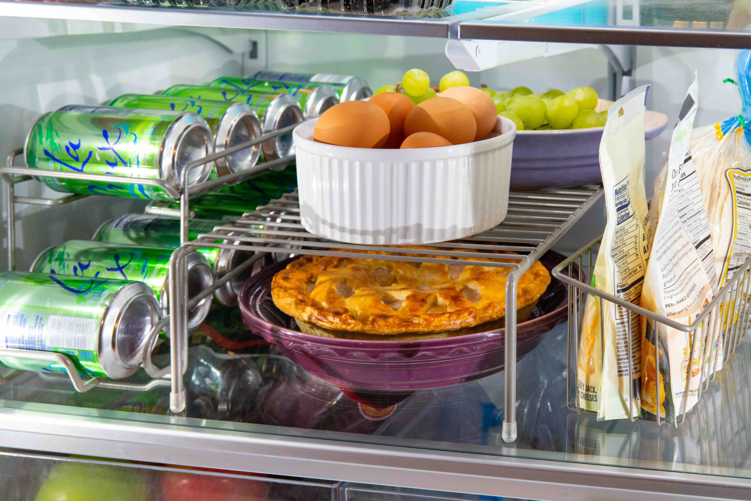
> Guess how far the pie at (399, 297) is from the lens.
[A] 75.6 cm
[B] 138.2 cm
A
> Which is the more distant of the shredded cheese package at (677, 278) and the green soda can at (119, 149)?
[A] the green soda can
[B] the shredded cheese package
A
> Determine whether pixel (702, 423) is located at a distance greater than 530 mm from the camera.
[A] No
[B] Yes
B
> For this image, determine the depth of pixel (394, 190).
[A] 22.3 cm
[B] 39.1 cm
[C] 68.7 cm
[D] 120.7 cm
C
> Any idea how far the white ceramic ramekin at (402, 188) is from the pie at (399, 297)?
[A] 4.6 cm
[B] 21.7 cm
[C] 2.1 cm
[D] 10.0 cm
D
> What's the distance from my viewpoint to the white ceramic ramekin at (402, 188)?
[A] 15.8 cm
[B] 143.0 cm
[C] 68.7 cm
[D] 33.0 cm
C
